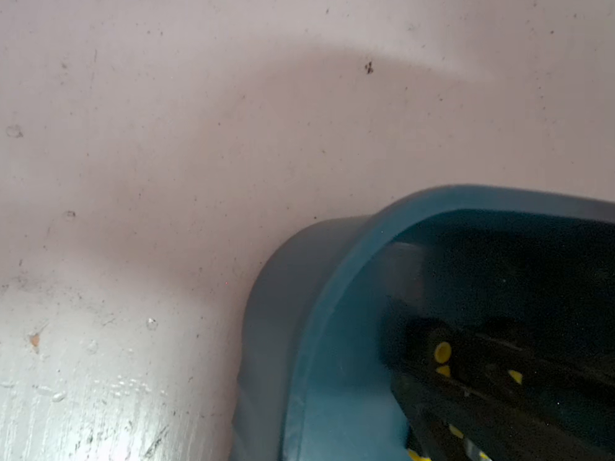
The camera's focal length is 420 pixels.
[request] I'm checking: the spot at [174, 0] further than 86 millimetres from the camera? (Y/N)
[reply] Y
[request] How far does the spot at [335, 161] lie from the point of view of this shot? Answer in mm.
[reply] Looks like 174 millimetres.
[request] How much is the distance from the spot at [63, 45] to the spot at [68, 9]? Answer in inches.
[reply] ~0.4 inches
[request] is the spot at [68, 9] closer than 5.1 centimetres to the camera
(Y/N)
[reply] N
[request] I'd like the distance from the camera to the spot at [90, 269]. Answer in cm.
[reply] The camera is 12.9 centimetres from the spot at [90, 269].
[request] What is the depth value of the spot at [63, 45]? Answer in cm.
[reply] About 12.3 centimetres from the camera.
